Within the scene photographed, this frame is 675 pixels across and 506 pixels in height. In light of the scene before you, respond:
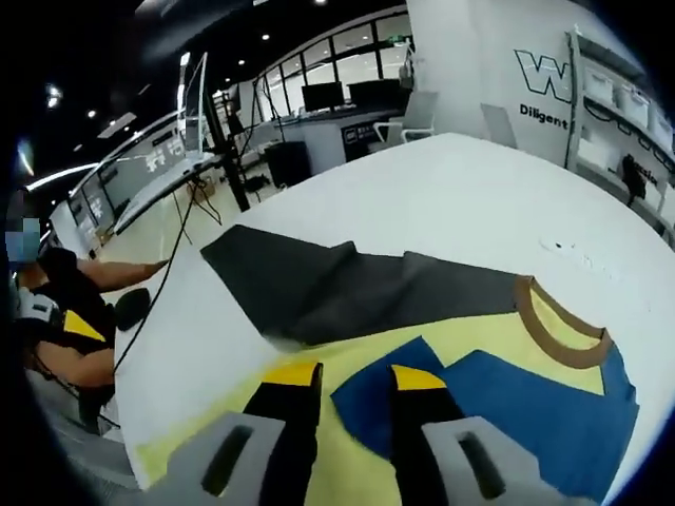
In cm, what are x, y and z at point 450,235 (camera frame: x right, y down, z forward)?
(12.4, -3.5, 25.2)

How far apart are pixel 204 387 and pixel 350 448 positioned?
139 millimetres

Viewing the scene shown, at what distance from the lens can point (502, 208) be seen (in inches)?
11.29

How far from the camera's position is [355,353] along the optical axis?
16.0 cm

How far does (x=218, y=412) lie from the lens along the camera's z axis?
12.9 centimetres

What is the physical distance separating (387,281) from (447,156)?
473mm

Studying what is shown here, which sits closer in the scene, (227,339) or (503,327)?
(503,327)

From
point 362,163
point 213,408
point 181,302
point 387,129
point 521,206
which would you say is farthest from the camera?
point 387,129

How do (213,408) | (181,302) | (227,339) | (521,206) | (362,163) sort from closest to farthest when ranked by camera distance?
(213,408) → (227,339) → (181,302) → (521,206) → (362,163)

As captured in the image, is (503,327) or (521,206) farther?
(521,206)

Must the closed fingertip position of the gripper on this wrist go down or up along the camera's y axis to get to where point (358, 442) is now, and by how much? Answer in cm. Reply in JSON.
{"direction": "down", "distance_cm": 6.1}

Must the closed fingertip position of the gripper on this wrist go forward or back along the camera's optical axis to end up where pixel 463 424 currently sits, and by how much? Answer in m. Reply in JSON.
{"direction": "back", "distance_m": 0.075}

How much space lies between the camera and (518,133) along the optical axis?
1.446m

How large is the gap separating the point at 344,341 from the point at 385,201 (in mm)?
237

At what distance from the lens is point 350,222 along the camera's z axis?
30.2cm

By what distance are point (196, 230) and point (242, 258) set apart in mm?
2612

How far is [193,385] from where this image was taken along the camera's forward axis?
14.7cm

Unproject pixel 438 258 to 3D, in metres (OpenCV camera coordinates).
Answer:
(0.092, -0.006, 0.220)

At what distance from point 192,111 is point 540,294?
66.6cm

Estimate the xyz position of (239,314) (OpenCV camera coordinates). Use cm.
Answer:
(-11.5, 5.3, 20.8)

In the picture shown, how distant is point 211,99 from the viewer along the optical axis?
37.4 cm

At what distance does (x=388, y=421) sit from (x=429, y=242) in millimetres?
195

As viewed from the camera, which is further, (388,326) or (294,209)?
(294,209)

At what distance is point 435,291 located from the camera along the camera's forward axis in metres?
0.188

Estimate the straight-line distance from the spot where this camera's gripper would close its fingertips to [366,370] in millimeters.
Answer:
26

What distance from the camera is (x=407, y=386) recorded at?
0.285 feet

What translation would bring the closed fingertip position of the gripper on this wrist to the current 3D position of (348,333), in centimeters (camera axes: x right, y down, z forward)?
(-1.2, -0.1, 4.0)
